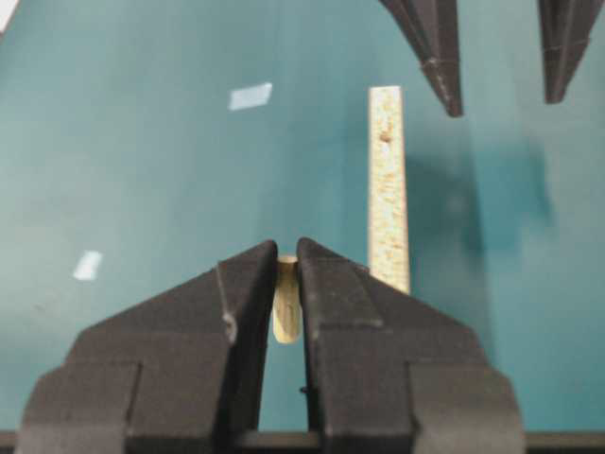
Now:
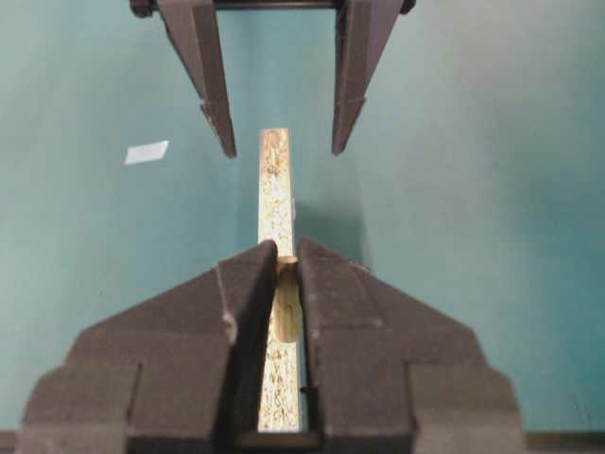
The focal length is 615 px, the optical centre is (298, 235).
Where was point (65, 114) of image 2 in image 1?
[168, 52]
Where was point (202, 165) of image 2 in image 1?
[307, 112]
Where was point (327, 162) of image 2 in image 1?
[438, 107]
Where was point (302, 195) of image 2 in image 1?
[411, 147]
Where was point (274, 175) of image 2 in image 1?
[387, 143]
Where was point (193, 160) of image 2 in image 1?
[298, 105]
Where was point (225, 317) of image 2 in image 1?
on the gripper
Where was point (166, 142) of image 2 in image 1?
[270, 84]
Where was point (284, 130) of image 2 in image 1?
[398, 90]
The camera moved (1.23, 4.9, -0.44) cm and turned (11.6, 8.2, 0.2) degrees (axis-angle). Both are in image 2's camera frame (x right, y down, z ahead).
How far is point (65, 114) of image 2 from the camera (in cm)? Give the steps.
In image 1: (168, 52)
Lens distortion: small
Without the rotation = (168, 52) rotated by (-11.6, -8.2, -0.2) degrees = (79, 178)
Disparity in y = 178 - 114 = 64 px
Pixels from centre = 178 - 235 = -57 px
Depth = (focal length * move down - pixels from centre * move ahead) / disparity = (615 * 4.9 - (-57) * (-0.44)) / 64 = (3013.5 - 25.08) / 64 = 2988.42 / 64 = 46.7 cm
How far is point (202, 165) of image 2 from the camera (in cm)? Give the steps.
In image 1: (307, 112)
Lens distortion: small
Without the rotation = (307, 112) rotated by (-11.6, -8.2, -0.2) degrees = (219, 238)
Disparity in y = 238 - 165 = 73 px
Pixels from centre = 238 - 235 = 3 px
Depth = (focal length * move down - pixels from centre * move ahead) / disparity = (615 * 4.9 - 3 * (-0.44)) / 73 = (3013.5 - (-1.32)) / 73 = 3014.82 / 73 = 41.3 cm
